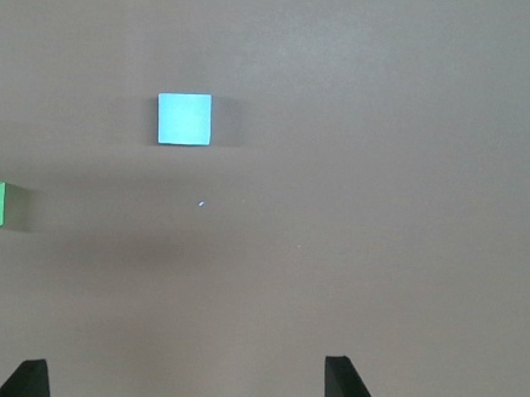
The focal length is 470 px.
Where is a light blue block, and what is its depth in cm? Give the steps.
Position in the image: (184, 114)
Endpoints: (185, 93), (185, 144)
Size in pixels = 144 - 93 = 51 px
True size ≈ 5.9 cm
Depth = focal length · true size / size in pixels = 470 · 5.9 / 51 = 54.4 cm
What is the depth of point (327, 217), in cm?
63.2
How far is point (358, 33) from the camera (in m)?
0.584
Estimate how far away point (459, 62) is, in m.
0.589
